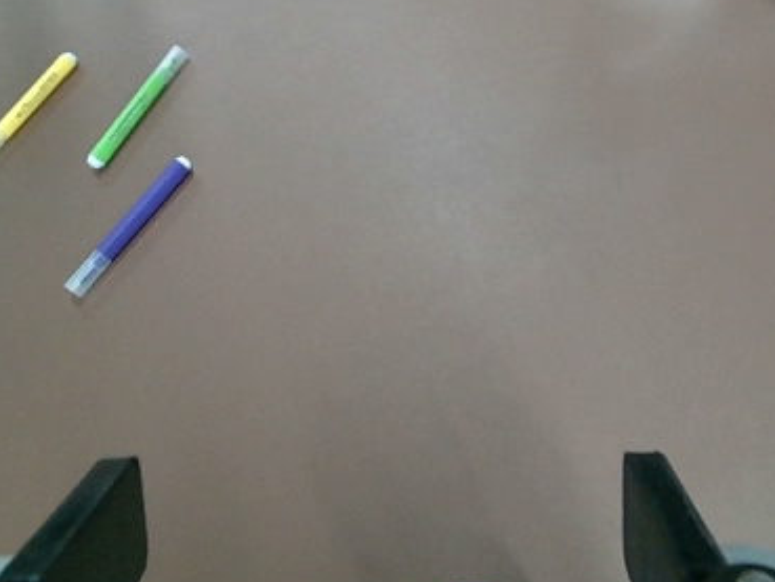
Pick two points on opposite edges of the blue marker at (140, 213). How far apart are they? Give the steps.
Actual span ≈ 13.1 cm
Endpoints: (71, 293), (187, 160)
Span in the image = √((187 − 71)² + (293 − 160)²) = 176 px
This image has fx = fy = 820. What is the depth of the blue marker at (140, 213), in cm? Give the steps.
Depth = focal length × actual span ÷ span in the image = 820 × 13.1 ÷ 176 = 61.0 cm
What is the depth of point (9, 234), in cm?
66.7
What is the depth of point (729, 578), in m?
0.106
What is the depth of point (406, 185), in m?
0.589
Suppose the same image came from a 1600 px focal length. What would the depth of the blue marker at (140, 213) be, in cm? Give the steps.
Depth = focal length × actual span ÷ span in the image = 1600 × 13.1 ÷ 176 = 119.1 cm
